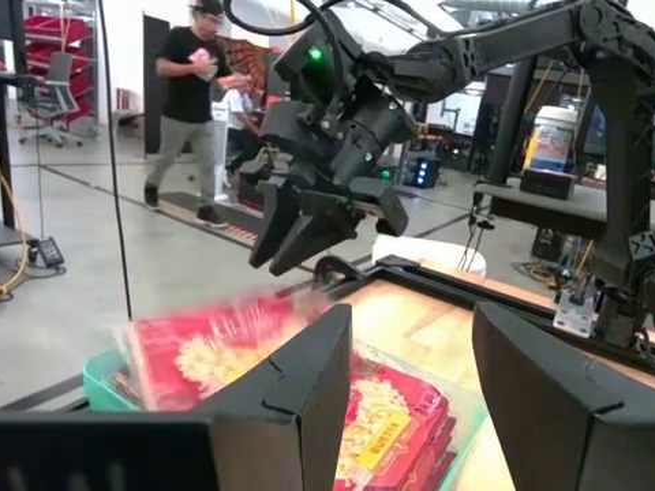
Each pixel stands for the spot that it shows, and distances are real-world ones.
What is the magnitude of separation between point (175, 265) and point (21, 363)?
1.141 meters

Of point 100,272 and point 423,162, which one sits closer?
point 100,272

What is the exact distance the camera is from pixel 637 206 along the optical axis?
516 mm

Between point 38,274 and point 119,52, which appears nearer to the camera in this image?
point 38,274

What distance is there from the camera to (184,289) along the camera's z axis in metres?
2.541

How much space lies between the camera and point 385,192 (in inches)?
13.38

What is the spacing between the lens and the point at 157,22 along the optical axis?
5.352m

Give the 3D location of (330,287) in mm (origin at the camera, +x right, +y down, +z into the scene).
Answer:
(7, 60, 642)

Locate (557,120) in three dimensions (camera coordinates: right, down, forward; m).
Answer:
(0.592, -0.322, 1.084)

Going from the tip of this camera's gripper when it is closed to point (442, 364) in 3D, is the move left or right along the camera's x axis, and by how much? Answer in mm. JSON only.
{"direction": "right", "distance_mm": 115}

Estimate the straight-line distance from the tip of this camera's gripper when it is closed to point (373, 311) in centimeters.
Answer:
52.1

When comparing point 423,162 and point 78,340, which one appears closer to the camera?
point 78,340

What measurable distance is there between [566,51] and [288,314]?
431 millimetres

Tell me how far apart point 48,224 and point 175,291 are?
138.3 cm

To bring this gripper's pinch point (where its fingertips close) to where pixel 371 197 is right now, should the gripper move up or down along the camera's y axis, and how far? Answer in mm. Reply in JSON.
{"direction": "up", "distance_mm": 58}

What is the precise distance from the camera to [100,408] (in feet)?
1.057

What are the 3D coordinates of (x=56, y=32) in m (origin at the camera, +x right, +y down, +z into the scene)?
(-3.060, -2.428, 5.330)

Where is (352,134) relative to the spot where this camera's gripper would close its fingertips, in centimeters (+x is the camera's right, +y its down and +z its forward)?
(0.3, -12.1, 29.3)

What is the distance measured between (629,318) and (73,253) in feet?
9.902

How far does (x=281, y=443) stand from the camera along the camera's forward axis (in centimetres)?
5.4

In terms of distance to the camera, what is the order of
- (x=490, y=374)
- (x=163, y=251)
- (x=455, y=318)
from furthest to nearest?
(x=163, y=251), (x=455, y=318), (x=490, y=374)

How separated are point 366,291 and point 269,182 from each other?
0.332 m

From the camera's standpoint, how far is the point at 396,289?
709 mm

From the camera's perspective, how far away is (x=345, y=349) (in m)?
0.092

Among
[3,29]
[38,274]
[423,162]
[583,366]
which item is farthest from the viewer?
[423,162]

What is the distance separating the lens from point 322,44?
390mm

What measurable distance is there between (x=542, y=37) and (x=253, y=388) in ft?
1.572
